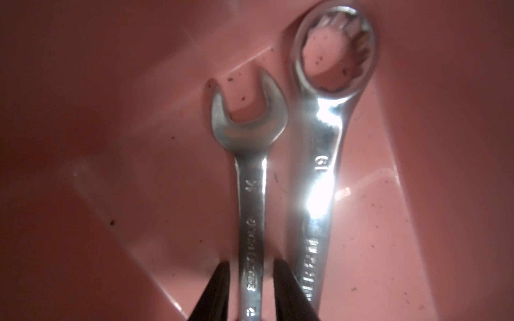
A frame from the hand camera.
Question: Gripper-to-smaller open-ended wrench at (249, 138) alignment offset, please. Give it in millimeters.
Answer: 2 millimeters to the left, then 62 millimeters up

Question: how far ahead along the gripper direction is the smaller open-ended wrench at (249, 138)
Give it in millimeters.
Answer: 8 millimeters

